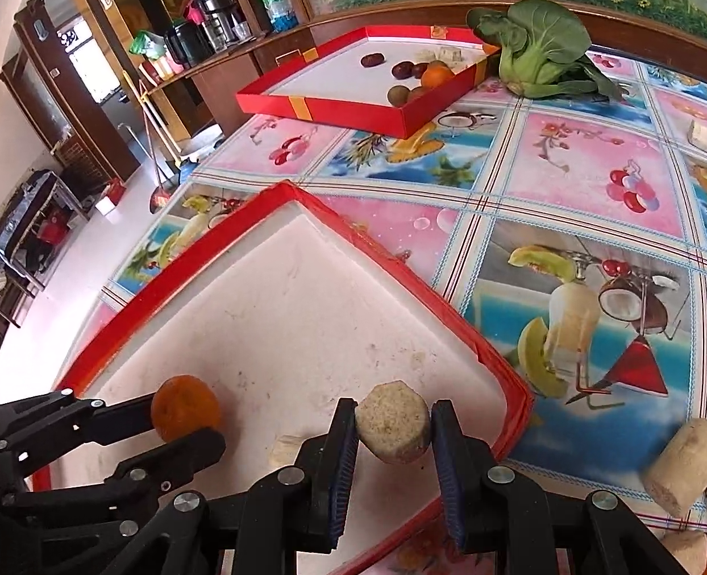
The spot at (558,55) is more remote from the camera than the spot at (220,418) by 6.9cm.
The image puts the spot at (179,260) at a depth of 21.3cm.
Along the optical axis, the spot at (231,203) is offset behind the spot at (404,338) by 12.7cm.
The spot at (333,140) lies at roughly 30.0cm from the camera.
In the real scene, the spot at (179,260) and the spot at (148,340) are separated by 6.3cm, point to point.
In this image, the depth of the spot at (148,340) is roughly 21.9cm.
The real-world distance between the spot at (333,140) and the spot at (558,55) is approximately 22.2cm.
